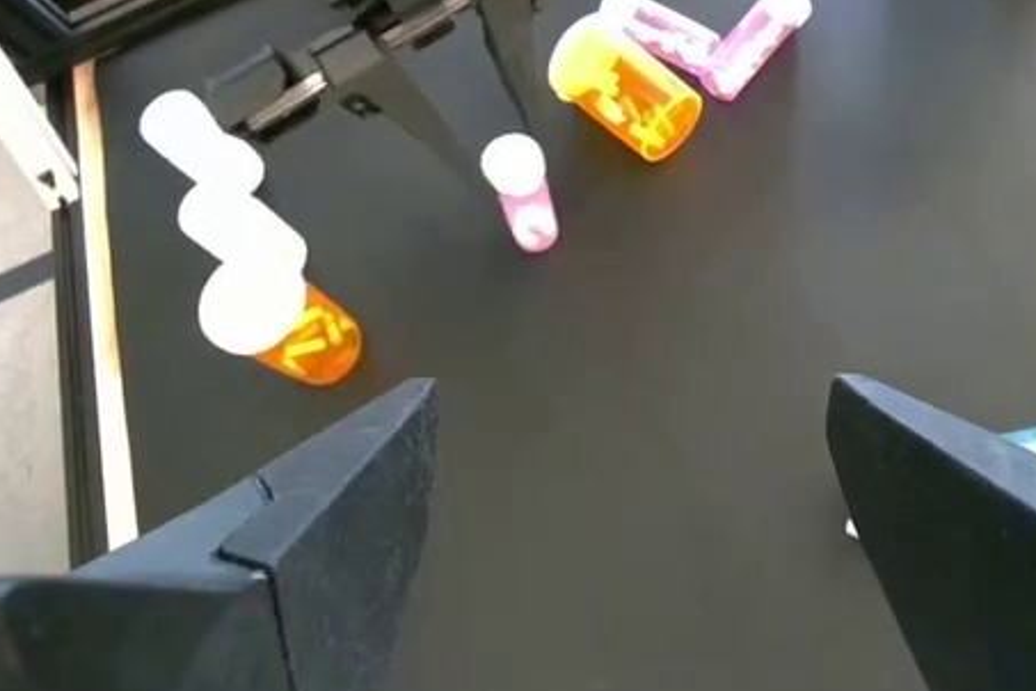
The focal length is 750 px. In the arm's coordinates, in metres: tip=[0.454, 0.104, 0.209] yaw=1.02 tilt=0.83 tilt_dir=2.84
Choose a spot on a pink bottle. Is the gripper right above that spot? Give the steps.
Pink bottle: pixel (511, 161)
Going straight down, the gripper lands at: (742, 559)
Offset right in the image ≈ -0.076 m
Offset up in the image ≈ 0.148 m
Image right, in the arm's axes = (cos(yaw), sin(yaw)) = (cos(1.02), sin(1.02)) = (0.523, 0.852)
Image up, in the arm's axes = (-sin(yaw), cos(yaw)) = (-0.852, 0.523)
Move = offset right × image right + offset up × image up = -0.076 × (0.523, 0.852) + 0.148 × (-0.852, 0.523) = (-0.166, 0.013) m
New position = tip + move = (0.454, 0.104) + (-0.166, 0.013) = (0.288, 0.117) m
Distance to move = √((-0.166)² + 0.013²) = 0.167 m
Lined up (within 0.02 m)? 0.167 ≥ 0.02, so no
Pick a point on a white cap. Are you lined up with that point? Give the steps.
White cap: pixel (252, 298)
Going straight down, the gripper lands at: (742, 559)
Offset right in the image ≈ -0.187 m
Offset up in the image ≈ 0.099 m
Image right, in the arm's axes = (cos(yaw), sin(yaw)) = (cos(1.02), sin(1.02)) = (0.523, 0.852)
Image up, in the arm's axes = (-sin(yaw), cos(yaw)) = (-0.852, 0.523)
Move = offset right × image right + offset up × image up = -0.187 × (0.523, 0.852) + 0.099 × (-0.852, 0.523) = (-0.182, -0.108) m
New position = tip + move = (0.454, 0.104) + (-0.182, -0.108) = (0.272, -0.004) m
Distance to move = √((-0.182)² + (-0.108)²) = 0.212 m
Lined up (within 0.02 m)? 0.212 ≥ 0.02, so no
